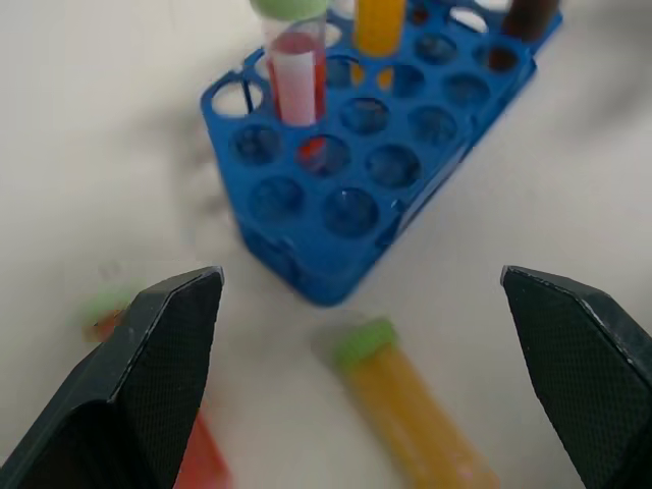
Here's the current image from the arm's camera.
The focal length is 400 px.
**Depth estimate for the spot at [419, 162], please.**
20.3 cm.

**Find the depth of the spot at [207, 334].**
8.9 cm.

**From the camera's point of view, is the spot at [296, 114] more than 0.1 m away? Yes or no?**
Yes.

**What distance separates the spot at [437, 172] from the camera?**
20.6 cm.

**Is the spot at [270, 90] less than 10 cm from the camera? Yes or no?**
No.

